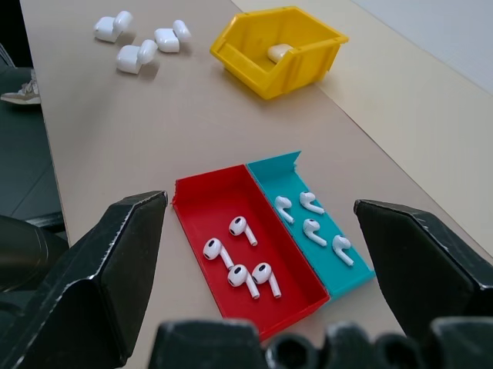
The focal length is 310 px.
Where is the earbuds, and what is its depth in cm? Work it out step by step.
Position in the image: (238, 268)
Edges: (229, 270), (255, 286)
Apparent span = √((255 − 229)² + (286 − 270)²) = 31 px
Real span ≈ 2.5 cm
Depth = focal length × real span / apparent span = 310 × 2.5 / 31 = 25.0 cm
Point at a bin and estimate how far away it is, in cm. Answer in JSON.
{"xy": [269, 73], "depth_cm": 40.1}
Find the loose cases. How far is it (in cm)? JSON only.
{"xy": [129, 59], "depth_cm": 39.6}
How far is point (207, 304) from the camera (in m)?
0.23
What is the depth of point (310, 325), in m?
0.24
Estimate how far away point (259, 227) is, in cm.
28.9
